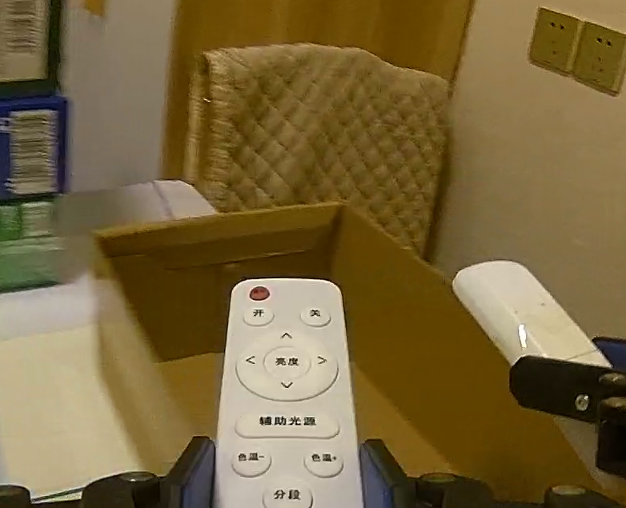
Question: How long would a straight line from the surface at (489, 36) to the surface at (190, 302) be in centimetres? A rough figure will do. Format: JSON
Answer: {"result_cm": 72}

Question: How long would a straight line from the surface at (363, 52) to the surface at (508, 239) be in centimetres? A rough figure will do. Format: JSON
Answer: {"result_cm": 38}

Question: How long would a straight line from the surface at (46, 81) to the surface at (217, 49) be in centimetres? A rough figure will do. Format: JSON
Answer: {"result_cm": 33}

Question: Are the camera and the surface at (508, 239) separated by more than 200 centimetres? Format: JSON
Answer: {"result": false}

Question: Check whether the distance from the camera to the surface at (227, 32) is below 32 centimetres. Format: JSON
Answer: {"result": false}

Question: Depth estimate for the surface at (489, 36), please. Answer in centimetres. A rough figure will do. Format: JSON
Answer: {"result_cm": 92}

